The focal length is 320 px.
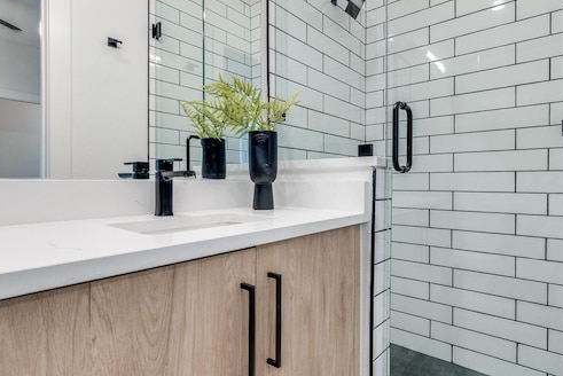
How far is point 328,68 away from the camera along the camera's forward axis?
174 cm

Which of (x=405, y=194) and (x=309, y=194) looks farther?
(x=405, y=194)

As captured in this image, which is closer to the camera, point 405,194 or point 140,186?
point 140,186

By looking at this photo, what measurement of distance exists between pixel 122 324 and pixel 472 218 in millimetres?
1709

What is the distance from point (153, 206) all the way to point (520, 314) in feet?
5.74

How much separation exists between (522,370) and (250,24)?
211cm

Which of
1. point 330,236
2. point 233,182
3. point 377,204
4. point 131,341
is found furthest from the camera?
point 233,182

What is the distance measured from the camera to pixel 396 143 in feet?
5.54

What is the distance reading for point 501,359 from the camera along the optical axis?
5.09 feet

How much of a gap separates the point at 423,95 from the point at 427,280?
1071mm

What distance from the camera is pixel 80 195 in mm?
948

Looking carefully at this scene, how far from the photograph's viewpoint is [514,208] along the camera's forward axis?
152 cm

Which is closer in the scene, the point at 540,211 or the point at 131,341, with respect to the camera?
the point at 131,341

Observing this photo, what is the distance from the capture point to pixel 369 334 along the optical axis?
1112mm

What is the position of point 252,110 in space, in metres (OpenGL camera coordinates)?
(-0.10, 0.29, -1.21)

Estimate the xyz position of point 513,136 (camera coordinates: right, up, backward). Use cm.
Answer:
(117, 26, -152)

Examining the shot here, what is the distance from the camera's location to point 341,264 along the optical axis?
977 millimetres

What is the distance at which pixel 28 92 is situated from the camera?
0.89 meters

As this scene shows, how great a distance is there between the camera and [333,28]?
69.5 inches

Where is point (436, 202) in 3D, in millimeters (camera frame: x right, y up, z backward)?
(890, -81, -1766)

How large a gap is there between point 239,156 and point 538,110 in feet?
4.73

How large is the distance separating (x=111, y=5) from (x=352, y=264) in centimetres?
114

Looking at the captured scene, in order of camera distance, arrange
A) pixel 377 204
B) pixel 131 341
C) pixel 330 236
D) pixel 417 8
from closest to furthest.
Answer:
pixel 131 341 < pixel 330 236 < pixel 377 204 < pixel 417 8
